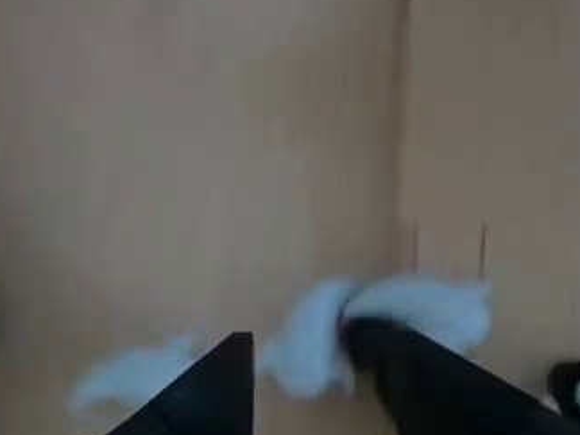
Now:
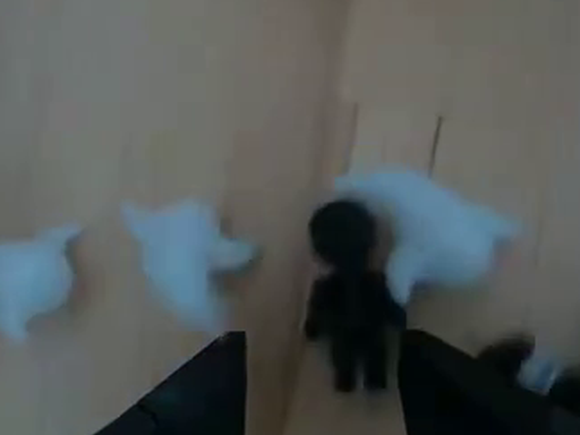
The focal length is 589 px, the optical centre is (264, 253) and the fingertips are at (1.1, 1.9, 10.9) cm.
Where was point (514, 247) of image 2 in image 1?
[552, 322]
